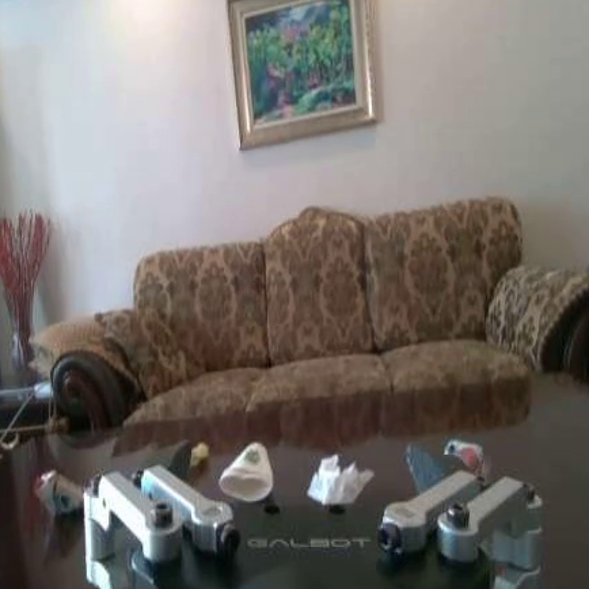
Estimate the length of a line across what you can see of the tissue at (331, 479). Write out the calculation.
Real size ≈ 8.4 cm
Endpoints: (315, 472), (359, 493)
Size in the image = √((359 − 315)² + (493 − 472)²) = 49 px
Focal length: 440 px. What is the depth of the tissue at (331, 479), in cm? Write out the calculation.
Distance = focal length × real size ÷ size in the image = 440 × 8.4 ÷ 49 = 75.4 cm
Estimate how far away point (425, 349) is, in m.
1.964
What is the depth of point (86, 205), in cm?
277.0
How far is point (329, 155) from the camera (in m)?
2.550
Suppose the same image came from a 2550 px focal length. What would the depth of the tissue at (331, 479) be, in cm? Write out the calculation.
Distance = focal length × real size ÷ size in the image = 2550 × 8.4 ÷ 49 = 437.1 cm
